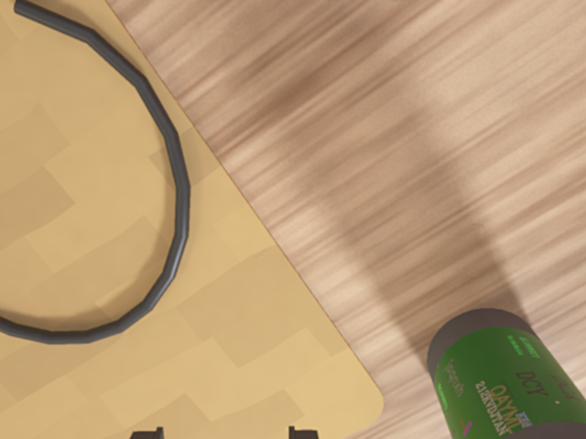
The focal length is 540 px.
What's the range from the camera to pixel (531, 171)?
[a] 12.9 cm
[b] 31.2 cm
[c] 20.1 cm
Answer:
[c] 20.1 cm
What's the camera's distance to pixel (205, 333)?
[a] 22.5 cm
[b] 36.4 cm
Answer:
[a] 22.5 cm
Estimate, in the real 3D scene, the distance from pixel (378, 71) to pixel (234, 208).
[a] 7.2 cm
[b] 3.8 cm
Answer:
[a] 7.2 cm
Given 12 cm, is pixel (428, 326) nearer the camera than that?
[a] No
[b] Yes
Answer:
[a] No
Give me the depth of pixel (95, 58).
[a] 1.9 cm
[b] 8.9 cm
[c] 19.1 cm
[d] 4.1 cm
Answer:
[c] 19.1 cm
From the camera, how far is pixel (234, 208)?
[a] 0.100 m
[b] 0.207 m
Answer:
[b] 0.207 m
